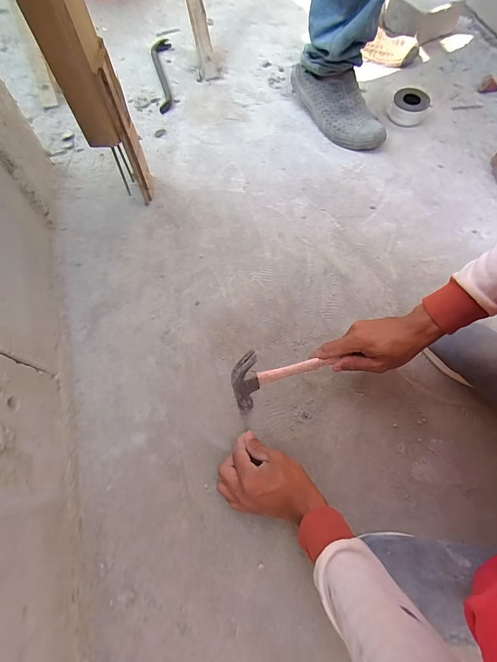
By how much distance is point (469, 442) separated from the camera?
1.603ft

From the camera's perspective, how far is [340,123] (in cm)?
70.9

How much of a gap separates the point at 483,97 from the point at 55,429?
1.183 meters

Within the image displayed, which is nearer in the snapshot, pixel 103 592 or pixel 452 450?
pixel 103 592

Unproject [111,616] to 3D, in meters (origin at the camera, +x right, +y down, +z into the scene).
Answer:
(-0.178, 0.372, 0.408)

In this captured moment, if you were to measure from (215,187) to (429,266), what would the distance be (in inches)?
18.34

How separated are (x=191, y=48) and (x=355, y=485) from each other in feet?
3.737

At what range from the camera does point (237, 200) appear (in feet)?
2.196

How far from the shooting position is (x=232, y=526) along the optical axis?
0.446 metres

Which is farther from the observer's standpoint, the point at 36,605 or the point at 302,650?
the point at 302,650

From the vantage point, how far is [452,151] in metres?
0.725

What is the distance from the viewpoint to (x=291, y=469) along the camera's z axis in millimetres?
414

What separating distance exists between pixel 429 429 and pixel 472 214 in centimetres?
46.9

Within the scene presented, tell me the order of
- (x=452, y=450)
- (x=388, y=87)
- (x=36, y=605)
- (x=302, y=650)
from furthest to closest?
(x=388, y=87), (x=452, y=450), (x=302, y=650), (x=36, y=605)

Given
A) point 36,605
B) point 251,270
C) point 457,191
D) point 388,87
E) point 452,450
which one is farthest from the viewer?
point 388,87

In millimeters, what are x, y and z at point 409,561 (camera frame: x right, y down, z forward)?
(201, 288, 391)

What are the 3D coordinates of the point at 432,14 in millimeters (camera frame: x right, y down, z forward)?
(471, -812, 803)

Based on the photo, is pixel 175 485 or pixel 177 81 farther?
pixel 177 81

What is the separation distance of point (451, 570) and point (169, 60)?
4.041 ft

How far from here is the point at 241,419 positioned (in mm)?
493

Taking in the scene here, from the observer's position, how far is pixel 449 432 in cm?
49.4

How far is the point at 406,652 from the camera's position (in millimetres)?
242

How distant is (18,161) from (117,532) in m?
0.615
